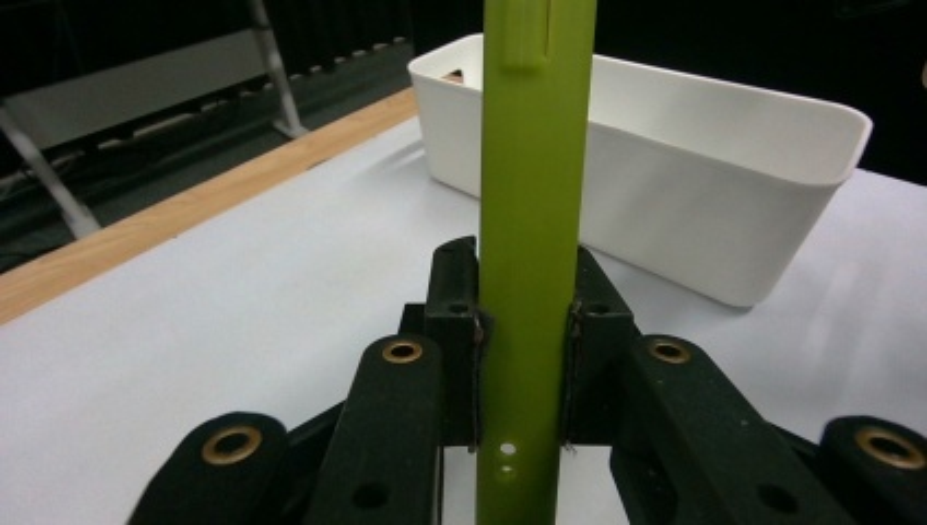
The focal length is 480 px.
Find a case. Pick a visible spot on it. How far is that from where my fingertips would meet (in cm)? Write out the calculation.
Where the fingertips would meet: at (504, 294), depth ≈ 11.4 cm
Case: at (536, 197), depth ≈ 7.5 cm
Ahead = object depth - fingertip depth = 7.5 - 11.4 = -3.9 cm
Right of the fingertips ≈ 0.2 cm
Down from the fingertips ≈ -1.8 cm
Straight-line distance = √(ahead² + right² + down²) = √((-3.9)² + 0.2² + (-1.8)²) = 4.3 cm
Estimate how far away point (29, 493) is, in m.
0.222
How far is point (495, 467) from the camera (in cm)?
8.9
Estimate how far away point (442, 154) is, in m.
0.367
